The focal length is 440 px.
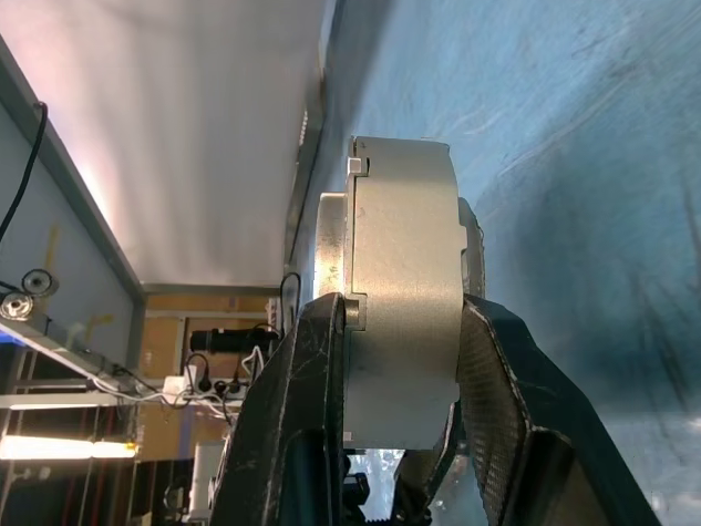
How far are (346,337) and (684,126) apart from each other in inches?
4.04

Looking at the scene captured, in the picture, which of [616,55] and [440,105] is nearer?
[616,55]

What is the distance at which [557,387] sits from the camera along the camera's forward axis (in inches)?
2.64

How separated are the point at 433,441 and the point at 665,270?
0.075 meters

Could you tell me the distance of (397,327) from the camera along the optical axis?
0.089m

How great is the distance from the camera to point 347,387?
0.094 meters

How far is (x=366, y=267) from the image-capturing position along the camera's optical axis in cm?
9.2

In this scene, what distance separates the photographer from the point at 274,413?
0.211 feet

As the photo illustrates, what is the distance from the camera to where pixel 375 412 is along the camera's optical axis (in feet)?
0.321

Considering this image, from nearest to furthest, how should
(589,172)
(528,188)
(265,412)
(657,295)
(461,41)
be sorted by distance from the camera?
(265,412), (657,295), (589,172), (528,188), (461,41)

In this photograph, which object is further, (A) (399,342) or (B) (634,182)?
(B) (634,182)

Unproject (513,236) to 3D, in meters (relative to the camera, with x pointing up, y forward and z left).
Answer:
(0.011, 0.182, -0.067)

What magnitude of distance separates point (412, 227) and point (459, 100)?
17.6 centimetres

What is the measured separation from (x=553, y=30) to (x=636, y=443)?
0.472 feet

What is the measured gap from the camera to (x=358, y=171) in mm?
104

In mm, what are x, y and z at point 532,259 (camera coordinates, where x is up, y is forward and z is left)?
(1, 169, -70)

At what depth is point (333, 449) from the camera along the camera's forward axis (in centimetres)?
6.3

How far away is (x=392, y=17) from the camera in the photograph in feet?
1.280

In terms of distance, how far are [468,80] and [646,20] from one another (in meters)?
0.112

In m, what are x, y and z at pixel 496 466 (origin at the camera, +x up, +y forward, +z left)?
(-0.033, 0.070, -0.023)

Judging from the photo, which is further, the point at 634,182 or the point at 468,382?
the point at 634,182

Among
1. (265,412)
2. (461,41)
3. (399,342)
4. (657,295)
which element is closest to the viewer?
(265,412)
